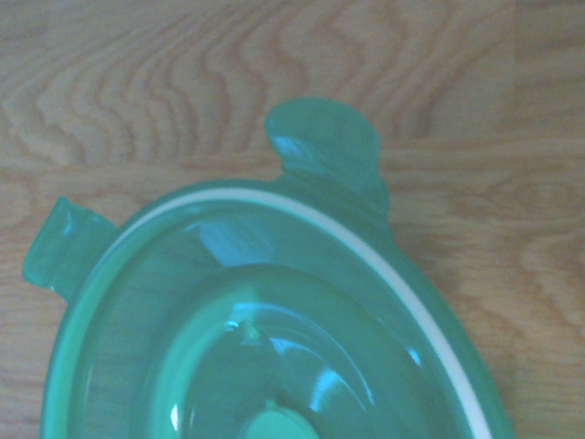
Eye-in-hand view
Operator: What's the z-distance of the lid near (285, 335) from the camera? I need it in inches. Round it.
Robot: 8 in
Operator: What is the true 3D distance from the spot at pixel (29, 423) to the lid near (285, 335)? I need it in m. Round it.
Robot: 0.14 m
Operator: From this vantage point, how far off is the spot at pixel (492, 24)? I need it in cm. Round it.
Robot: 17 cm
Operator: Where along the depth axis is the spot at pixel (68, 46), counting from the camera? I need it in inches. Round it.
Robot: 11 in
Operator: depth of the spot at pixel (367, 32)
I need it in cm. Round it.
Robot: 19 cm
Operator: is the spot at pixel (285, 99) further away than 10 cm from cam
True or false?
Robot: True
